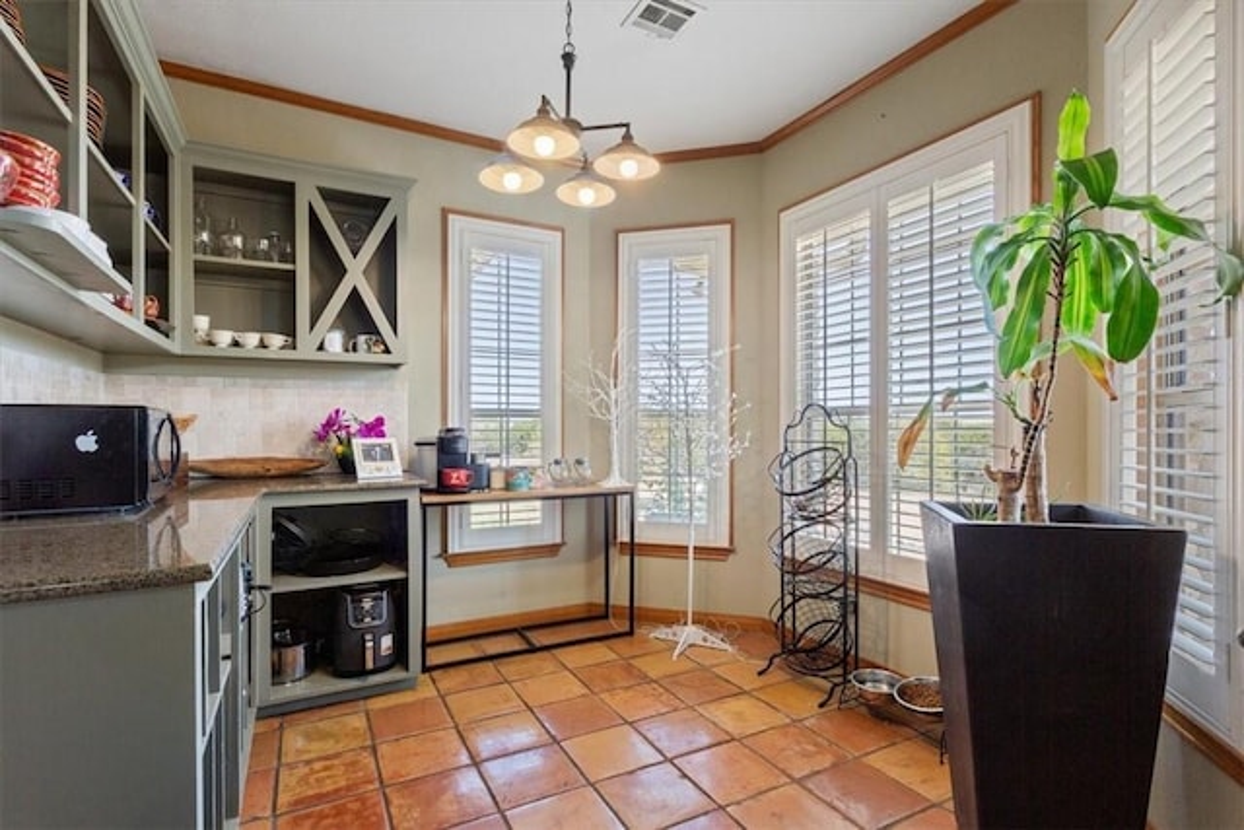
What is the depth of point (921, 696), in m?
2.424
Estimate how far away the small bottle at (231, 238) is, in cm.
270.7
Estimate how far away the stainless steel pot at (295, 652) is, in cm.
255.7
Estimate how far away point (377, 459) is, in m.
2.732
